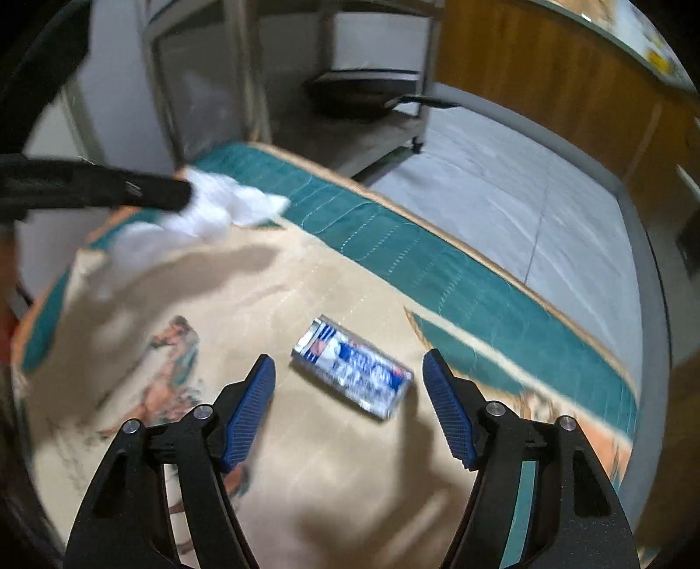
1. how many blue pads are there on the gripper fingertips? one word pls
Two
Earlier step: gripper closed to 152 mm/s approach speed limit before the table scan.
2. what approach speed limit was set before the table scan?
The approach speed limit was 152 mm/s.
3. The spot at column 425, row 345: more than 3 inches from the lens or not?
yes
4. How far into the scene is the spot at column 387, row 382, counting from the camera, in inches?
4.9 inches or so.
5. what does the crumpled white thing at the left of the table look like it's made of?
It looks like thin tissue or soft paper.
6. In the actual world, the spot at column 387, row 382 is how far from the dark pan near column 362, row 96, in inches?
I'd say 25.8 inches.
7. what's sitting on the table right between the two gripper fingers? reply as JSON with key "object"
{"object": "small blue and silver packet"}
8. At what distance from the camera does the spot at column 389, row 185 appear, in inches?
It's roughly 24.4 inches from the lens.
